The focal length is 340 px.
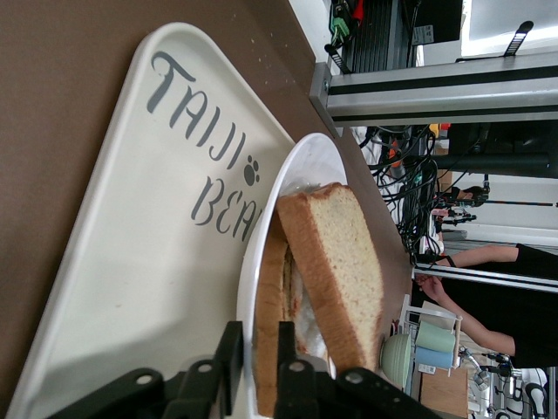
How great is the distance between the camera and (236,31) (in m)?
0.20

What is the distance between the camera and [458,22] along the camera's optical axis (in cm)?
43.8

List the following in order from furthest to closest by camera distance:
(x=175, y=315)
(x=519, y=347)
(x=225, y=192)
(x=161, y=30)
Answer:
(x=519, y=347)
(x=225, y=192)
(x=175, y=315)
(x=161, y=30)

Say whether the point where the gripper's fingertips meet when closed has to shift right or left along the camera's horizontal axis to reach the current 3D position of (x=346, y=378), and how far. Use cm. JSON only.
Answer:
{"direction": "right", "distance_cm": 3.1}

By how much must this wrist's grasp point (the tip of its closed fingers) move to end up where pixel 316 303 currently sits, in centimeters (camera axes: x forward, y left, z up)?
(2.1, -2.9, 1.3)

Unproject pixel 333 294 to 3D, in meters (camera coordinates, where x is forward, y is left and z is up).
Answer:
(0.184, -0.028, -0.044)

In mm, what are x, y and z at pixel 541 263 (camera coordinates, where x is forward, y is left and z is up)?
(1422, -1105, -211)

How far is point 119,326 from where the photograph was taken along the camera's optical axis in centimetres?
14.0

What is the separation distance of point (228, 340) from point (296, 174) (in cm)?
12.0

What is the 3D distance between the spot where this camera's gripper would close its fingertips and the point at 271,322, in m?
0.01

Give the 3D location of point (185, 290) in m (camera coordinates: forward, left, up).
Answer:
(0.174, 0.050, -0.040)

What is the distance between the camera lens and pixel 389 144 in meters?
0.58

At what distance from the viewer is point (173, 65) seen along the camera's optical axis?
0.513 ft

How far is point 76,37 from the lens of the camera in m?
0.12

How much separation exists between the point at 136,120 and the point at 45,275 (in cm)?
6.9

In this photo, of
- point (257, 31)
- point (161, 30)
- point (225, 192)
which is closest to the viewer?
point (161, 30)

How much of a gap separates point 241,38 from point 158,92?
0.275ft

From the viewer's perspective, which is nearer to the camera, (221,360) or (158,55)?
(221,360)

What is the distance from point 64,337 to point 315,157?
17.5cm

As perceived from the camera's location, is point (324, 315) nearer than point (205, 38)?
No

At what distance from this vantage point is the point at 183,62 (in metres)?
0.16

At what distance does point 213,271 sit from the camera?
19.4 centimetres

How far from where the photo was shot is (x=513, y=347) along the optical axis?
1.38 meters

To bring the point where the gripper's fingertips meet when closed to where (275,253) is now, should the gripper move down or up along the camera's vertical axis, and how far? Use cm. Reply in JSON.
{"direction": "up", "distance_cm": 4.0}

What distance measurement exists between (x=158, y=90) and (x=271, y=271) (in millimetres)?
105

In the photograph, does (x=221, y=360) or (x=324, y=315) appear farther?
(x=324, y=315)

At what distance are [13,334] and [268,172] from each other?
0.17 meters
